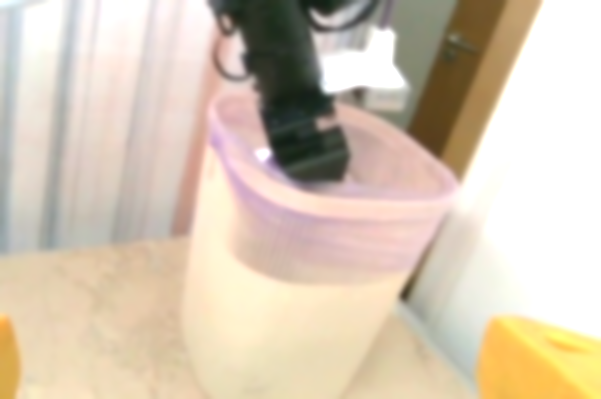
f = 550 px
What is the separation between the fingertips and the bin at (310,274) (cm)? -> 43.6
